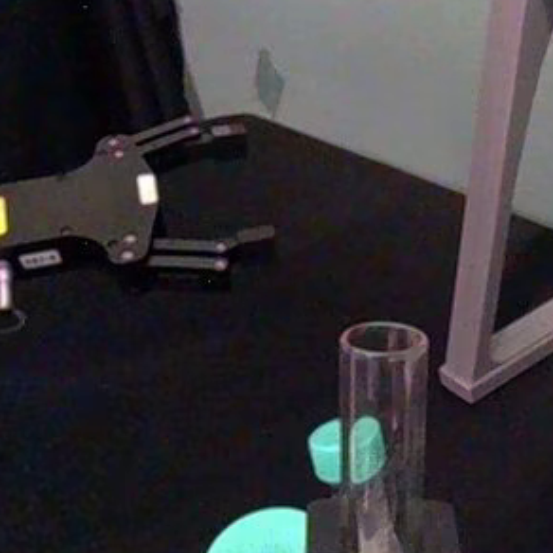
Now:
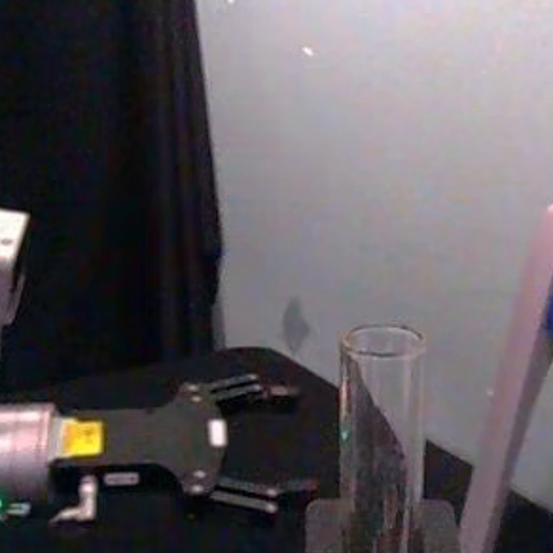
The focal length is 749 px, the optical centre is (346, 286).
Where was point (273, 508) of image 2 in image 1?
[223, 265]
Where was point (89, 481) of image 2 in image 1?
[1, 267]
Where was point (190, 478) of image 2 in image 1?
[119, 245]
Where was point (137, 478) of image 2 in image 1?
[58, 255]
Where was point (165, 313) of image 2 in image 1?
[128, 94]
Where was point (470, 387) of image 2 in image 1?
[467, 109]
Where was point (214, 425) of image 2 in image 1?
[143, 181]
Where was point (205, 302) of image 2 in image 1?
[170, 75]
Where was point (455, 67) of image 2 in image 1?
out of view
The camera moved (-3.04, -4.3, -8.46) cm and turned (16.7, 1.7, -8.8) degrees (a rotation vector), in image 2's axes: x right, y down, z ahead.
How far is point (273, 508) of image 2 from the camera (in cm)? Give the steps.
Same point in image 1: (223, 265)
Lens distortion: small
Corrected for the turn = (223, 265) rotated by (-16.7, -1.7, 8.8) degrees = (183, 466)
Shift in x = 183 - 273 = -90 px
Pixels from centre = 183 - 346 = -163 px
Depth = (focal length * move right - pixels from centre * move ahead) / shift = (749 * (-3.04) - (-163) * (-8.46)) / (-90) = (-2276.96 - 1378.98) / (-90) = -3655.94 / (-90) = 40.6 cm
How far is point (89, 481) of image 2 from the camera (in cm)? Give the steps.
Same point in image 1: (1, 267)
Lens distortion: small
Corrected for the turn = (1, 267) rotated by (-16.7, -1.7, 8.8) degrees = (-46, 433)
Shift in x = -46 - 89 = -135 px
Pixels from centre = -46 - 346 = -392 px
Depth = (focal length * move right - pixels from centre * move ahead) / shift = (749 * (-3.04) - (-392) * (-8.46)) / (-135) = (-2276.96 - 3316.32) / (-135) = -5593.28 / (-135) = 41.4 cm
